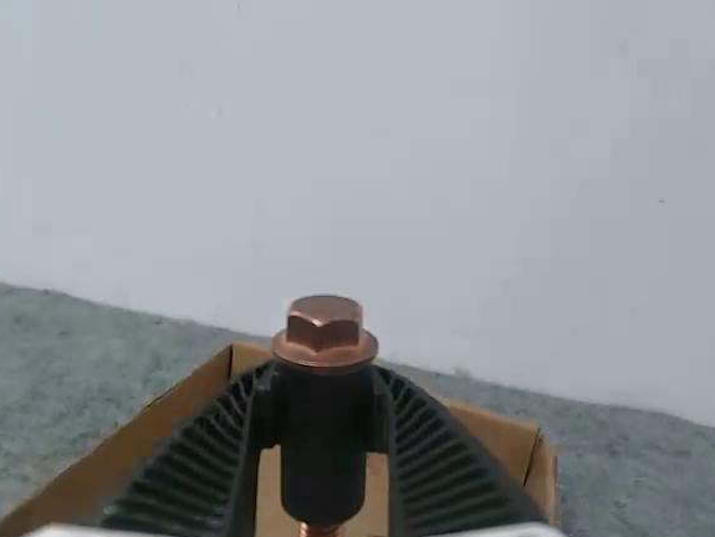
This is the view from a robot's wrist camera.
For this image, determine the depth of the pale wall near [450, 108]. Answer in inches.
around 12.7 inches
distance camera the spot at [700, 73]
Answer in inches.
around 11.6 inches
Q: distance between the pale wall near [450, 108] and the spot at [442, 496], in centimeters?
around 27.2 centimeters
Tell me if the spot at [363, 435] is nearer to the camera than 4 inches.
no
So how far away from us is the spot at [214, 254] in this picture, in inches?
around 15.1 inches
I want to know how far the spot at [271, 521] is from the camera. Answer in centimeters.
around 24.1 centimeters
